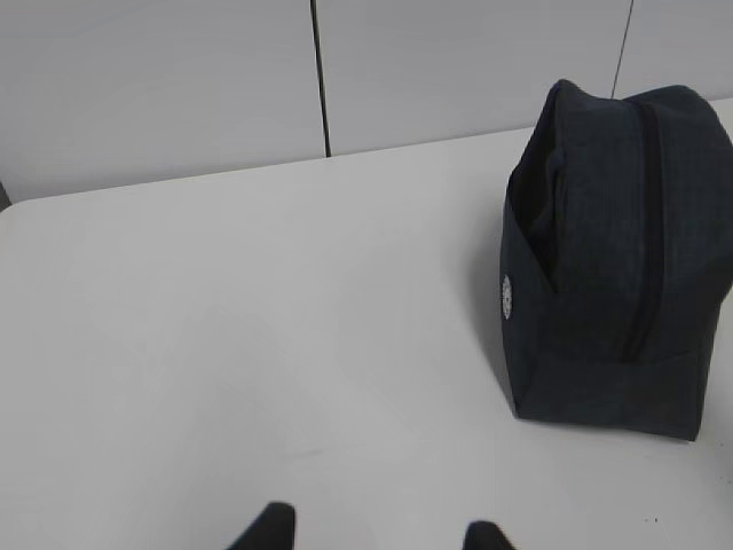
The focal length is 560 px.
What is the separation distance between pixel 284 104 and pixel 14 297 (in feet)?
1.101

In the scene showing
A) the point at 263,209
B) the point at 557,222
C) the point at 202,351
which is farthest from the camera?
the point at 263,209

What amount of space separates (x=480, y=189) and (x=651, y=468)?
32.9cm

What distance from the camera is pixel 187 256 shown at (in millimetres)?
556

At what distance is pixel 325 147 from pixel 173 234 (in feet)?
0.717

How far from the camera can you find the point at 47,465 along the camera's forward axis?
0.397m

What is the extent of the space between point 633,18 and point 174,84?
1.724 feet

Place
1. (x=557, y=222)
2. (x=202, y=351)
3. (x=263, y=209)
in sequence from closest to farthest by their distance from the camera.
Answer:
(x=557, y=222) → (x=202, y=351) → (x=263, y=209)

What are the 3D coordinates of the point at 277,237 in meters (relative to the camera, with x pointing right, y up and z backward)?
(-0.091, 0.019, -0.574)

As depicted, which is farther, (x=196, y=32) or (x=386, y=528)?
(x=196, y=32)

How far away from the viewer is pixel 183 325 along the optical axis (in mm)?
488

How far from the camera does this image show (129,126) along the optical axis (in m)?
0.629

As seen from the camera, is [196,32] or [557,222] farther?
[196,32]

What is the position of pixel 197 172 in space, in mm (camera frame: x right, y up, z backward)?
(-204, 102, -682)

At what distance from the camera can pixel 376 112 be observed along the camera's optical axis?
0.676m

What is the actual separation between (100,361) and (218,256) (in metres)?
0.145

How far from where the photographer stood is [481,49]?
65.0 centimetres

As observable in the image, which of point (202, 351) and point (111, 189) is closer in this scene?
point (202, 351)

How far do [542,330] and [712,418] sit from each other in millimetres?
164

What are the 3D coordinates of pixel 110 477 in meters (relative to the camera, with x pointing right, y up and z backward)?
(-0.175, -0.151, -0.389)

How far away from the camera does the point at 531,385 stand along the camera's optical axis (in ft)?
1.241

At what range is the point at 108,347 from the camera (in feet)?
1.554

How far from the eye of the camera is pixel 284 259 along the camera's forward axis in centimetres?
54.8
